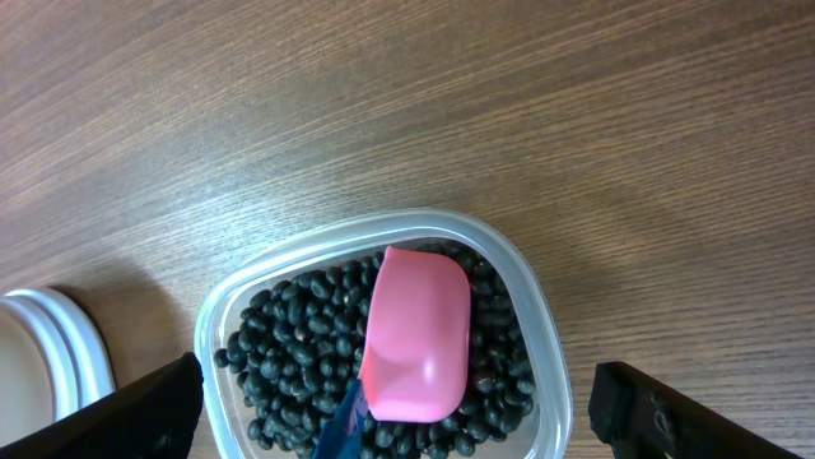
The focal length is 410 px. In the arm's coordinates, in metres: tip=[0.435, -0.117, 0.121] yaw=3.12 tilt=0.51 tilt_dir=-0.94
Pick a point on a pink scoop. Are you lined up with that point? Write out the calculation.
Pink scoop: pixel (417, 342)
Going straight down, the gripper lands at: (465, 307)
Gap right in the picture: about -0.016 m
Gap up in the picture: about -0.011 m
Picture right, in the arm's axes = (cos(yaw), sin(yaw)) = (cos(3.12), sin(3.12)) = (-1.000, 0.022)
Picture up, in the arm's axes = (-sin(yaw), cos(yaw)) = (-0.022, -1.000)
Move = gap right * picture right + gap up * picture up = -0.016 * (-1.000, 0.022) + (-0.011) * (-0.022, -1.000) = (0.016, 0.011) m
Target = tip + move = (0.435, -0.117) + (0.016, 0.011) = (0.451, -0.106) m
Length of the move = sqrt(0.016^2 + 0.011^2) = 0.019 m
Lined up (within 0.02 m)? 0.019 < 0.02, so yes
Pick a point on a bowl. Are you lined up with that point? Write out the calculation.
Bowl: pixel (321, 247)
Going straight down, the gripper lands at: (465, 307)
Gap right in the picture: about -0.063 m
Gap up in the picture: about 0.023 m
Picture right, in the arm's axes = (cos(yaw), sin(yaw)) = (cos(3.12), sin(3.12)) = (-1.000, 0.022)
Picture up, in the arm's axes = (-sin(yaw), cos(yaw)) = (-0.022, -1.000)
Move = gap right * picture right + gap up * picture up = -0.063 * (-1.000, 0.022) + 0.023 * (-0.022, -1.000) = (0.062, -0.024) m
Target = tip + move = (0.435, -0.117) + (0.062, -0.024) = (0.497, -0.141) m
Length of the move = sqrt(0.062^2 + (-0.024)^2) = 0.066 m
Lined up (within 0.02 m)? 0.066 >= 0.02, so no
